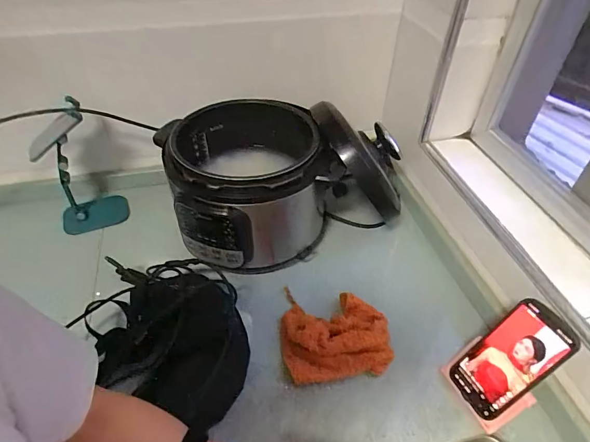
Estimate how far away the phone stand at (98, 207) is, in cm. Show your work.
Edge pixels: (65, 97), (126, 220)
Actual size ≈ 26.1 cm
Size in the image = √((126 − 65)² + (220 − 97)²) = 137 px
Focal length ≈ 390 px
Depth = focal length × actual size / size in the image = 390 × 26.1 / 137 = 74.3 cm
